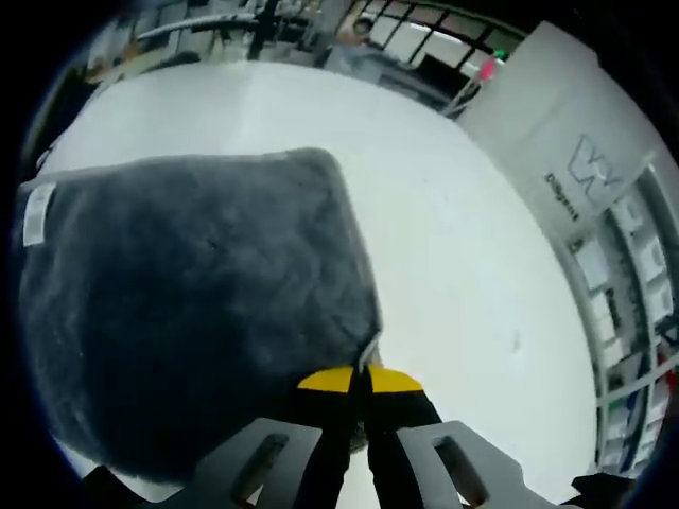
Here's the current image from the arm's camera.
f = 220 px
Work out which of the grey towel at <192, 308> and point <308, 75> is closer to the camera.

The grey towel at <192, 308>.

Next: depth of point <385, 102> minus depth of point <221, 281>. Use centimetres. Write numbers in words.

Thirty-four centimetres.

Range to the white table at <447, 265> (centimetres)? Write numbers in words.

Twenty centimetres.

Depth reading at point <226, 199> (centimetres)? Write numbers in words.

Eleven centimetres.

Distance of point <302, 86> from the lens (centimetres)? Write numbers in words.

Thirty-one centimetres.

